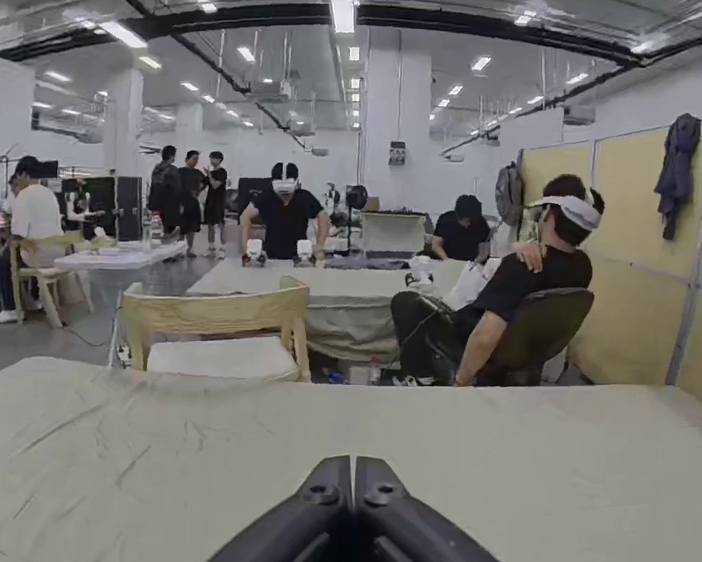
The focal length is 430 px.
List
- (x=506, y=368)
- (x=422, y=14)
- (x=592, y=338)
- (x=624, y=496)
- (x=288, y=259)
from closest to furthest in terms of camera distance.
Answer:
(x=624, y=496), (x=506, y=368), (x=592, y=338), (x=288, y=259), (x=422, y=14)

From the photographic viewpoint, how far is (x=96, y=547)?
1.558 ft

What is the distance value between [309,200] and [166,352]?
2.073 meters

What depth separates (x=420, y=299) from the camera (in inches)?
73.07

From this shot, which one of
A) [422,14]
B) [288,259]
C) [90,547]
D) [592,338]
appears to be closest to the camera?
[90,547]

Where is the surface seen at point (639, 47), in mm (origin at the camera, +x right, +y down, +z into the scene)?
(5113, -4154, 5814)

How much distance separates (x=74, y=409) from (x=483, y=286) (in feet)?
4.411

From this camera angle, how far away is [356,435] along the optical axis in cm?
85.1

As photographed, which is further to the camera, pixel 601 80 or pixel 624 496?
pixel 601 80

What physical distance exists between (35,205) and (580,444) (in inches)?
137.76

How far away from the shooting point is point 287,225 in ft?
10.255

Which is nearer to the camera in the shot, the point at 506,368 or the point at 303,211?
the point at 506,368

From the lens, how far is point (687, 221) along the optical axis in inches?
54.54

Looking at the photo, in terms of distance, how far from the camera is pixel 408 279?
2.351 m

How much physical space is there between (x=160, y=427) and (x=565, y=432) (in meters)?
0.874

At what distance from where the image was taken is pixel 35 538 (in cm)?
45.6

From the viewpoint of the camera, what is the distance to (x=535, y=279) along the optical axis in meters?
1.349

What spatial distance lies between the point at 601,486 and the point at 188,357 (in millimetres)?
1179

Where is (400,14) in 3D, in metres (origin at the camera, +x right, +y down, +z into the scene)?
(0.693, -3.838, 5.430)

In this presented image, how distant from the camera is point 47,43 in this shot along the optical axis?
548.3 centimetres

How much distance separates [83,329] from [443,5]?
6658 millimetres

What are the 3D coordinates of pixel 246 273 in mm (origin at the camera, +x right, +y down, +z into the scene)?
(-627, -42, 2529)

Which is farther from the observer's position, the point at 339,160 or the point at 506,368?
the point at 339,160
